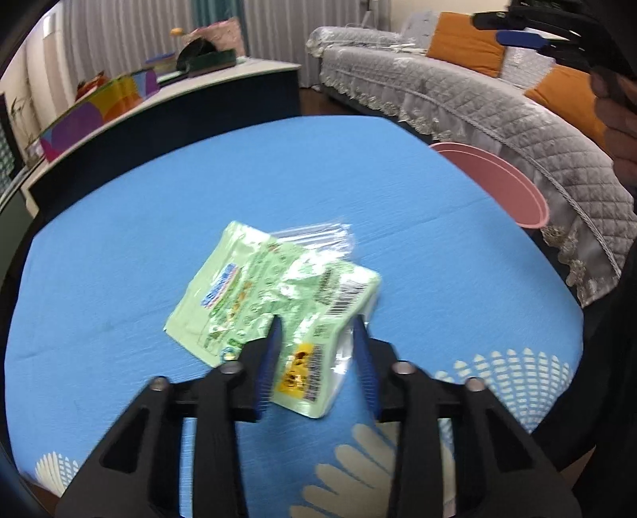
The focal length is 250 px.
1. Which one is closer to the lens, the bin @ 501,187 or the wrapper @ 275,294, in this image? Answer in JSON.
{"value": "wrapper"}
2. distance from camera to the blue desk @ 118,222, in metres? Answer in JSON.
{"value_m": 0.221}
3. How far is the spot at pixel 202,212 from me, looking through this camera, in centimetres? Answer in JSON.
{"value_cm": 21.6}
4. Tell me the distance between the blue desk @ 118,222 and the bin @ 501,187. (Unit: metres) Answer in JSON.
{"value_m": 0.651}
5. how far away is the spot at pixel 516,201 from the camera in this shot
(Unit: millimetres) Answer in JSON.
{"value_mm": 361}
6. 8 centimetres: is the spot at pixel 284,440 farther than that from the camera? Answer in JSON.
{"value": true}
